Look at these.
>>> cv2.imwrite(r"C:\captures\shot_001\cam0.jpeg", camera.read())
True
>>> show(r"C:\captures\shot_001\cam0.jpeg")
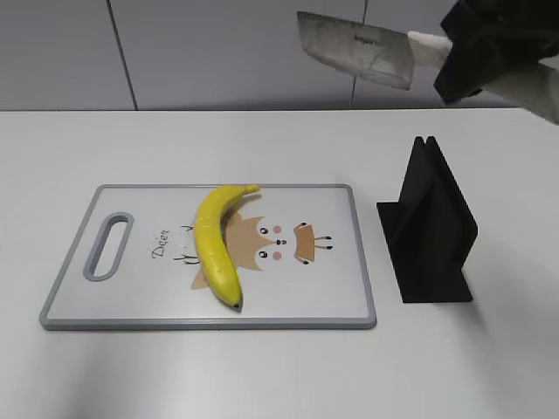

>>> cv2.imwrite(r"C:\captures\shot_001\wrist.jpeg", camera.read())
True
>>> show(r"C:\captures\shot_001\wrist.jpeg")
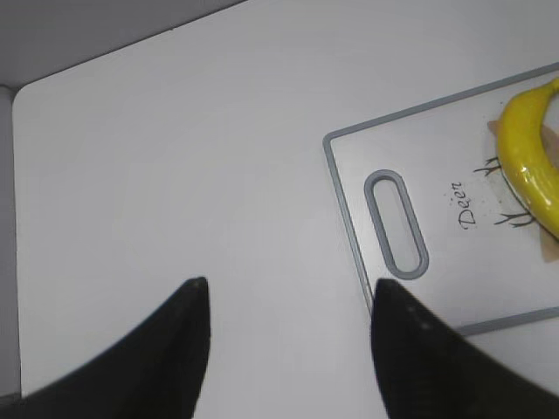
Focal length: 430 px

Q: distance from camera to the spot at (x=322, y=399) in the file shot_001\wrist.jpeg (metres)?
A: It's 0.408 m away.
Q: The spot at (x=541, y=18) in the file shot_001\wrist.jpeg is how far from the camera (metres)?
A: 0.433 m from the camera.
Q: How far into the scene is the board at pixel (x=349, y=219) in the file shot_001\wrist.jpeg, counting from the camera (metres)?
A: That's 0.435 m.
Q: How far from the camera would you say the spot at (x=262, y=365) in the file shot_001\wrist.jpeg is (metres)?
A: The spot at (x=262, y=365) in the file shot_001\wrist.jpeg sits about 0.430 m away.
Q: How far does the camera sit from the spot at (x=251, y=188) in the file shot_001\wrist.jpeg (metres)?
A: 0.475 m, roughly.
